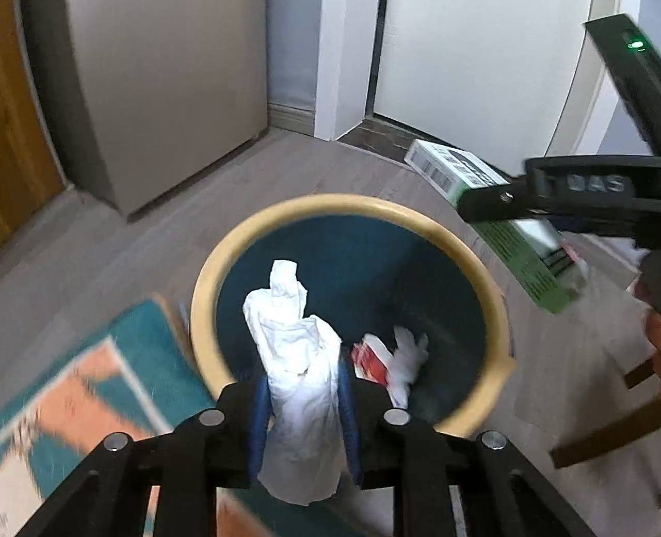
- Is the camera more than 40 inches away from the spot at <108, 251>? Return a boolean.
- false
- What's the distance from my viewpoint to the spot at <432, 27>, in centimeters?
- approx. 83.0 centimeters
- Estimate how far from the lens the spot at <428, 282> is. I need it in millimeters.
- approx. 326 millimeters
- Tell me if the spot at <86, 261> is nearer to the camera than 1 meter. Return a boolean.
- true
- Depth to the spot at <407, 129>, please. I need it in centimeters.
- approx. 114.2 centimeters
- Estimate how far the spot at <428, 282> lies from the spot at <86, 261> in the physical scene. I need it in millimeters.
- approx. 697 millimeters
